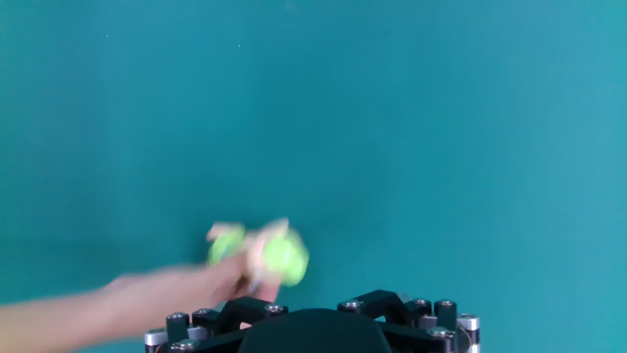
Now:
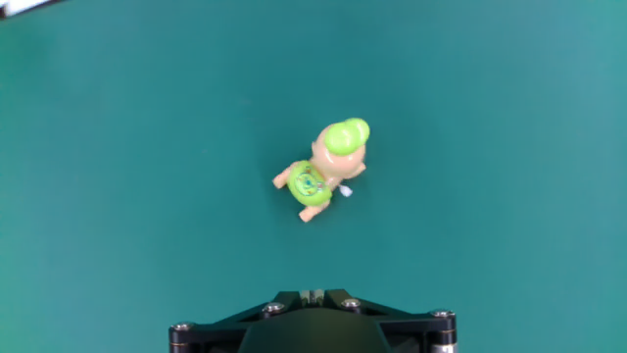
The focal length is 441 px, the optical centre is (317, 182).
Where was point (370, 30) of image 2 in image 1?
out of view
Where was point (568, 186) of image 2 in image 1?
[570, 174]
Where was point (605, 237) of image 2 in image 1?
[589, 229]
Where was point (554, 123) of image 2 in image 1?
[575, 112]
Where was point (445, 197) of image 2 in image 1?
[456, 154]
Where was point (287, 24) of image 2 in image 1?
out of view
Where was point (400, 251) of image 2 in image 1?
[400, 192]
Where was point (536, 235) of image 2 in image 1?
[528, 211]
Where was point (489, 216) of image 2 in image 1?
[491, 182]
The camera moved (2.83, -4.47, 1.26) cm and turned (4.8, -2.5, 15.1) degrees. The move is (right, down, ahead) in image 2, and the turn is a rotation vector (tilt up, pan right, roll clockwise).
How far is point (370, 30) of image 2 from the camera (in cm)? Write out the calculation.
Same point in image 1: out of view, so can't triangulate
Depth by eye: about 44.9 cm
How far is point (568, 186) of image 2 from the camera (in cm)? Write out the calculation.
Same point in image 1: (570, 174)
Lens distortion: small
With the camera's turn undone = (570, 174) rotated by (-4.8, 2.5, -15.1) degrees = (589, 141)
Disparity in y = 141 - 186 = -45 px
Pixels from centre = 141 - 182 = -41 px
Depth = (focal length * move down - pixels from centre * move ahead) / disparity = (441 * (-4.47) - (-41) * 1.26) / (-45) = (-1971.27 - (-51.66)) / (-45) = -1919.61 / (-45) = 42.7 cm
